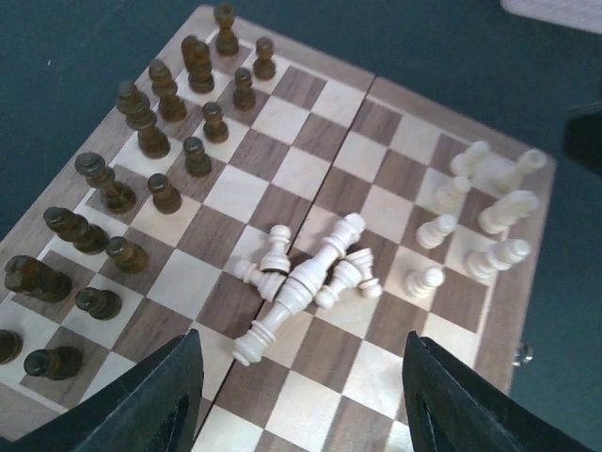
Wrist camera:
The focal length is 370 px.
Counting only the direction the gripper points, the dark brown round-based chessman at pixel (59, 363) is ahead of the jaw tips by two inches.
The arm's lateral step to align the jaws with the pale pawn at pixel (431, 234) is three inches right.
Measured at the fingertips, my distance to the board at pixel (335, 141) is seven inches.
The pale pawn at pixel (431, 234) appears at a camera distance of nine inches.
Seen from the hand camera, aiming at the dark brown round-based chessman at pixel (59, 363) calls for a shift down.
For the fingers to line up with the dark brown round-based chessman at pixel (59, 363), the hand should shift four inches left.
